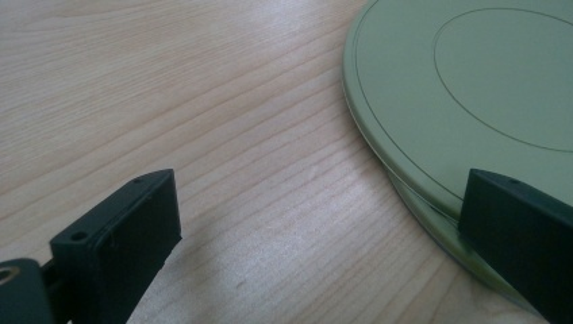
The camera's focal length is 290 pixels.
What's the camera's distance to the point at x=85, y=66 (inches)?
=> Roughly 5.9 in.
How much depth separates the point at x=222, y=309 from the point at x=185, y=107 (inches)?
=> About 1.5 in further away.
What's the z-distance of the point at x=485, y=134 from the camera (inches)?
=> Its depth is about 4.1 in.
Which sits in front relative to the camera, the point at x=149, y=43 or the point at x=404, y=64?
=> Closer: the point at x=404, y=64
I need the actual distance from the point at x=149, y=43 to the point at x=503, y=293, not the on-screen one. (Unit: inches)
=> Somewhere around 7.5 in.
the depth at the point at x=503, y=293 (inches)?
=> The point at x=503, y=293 sits about 3.7 in away.
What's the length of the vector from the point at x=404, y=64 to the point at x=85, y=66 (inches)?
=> I'd say 6.1 in.
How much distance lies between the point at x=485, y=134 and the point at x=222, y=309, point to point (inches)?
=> It comes to 4.4 in.
